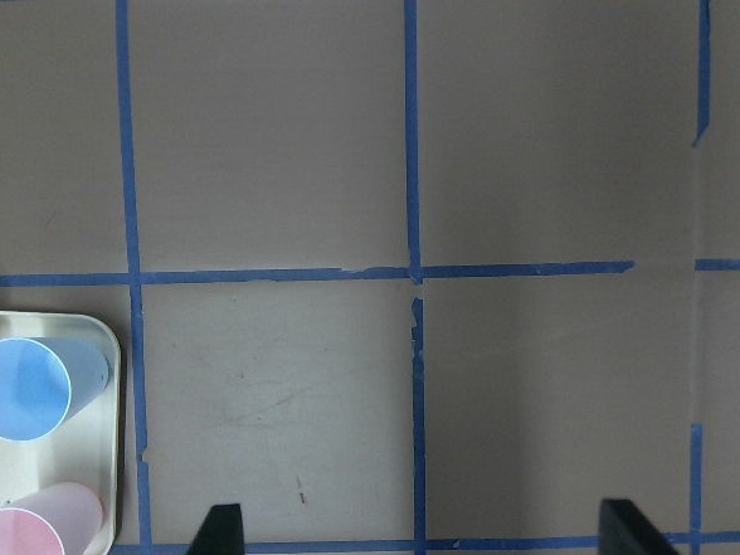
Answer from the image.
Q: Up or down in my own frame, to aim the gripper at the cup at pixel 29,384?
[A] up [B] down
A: [B]
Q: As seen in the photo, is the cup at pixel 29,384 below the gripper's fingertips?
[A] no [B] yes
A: [A]
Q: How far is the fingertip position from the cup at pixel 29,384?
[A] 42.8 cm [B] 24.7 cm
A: [A]
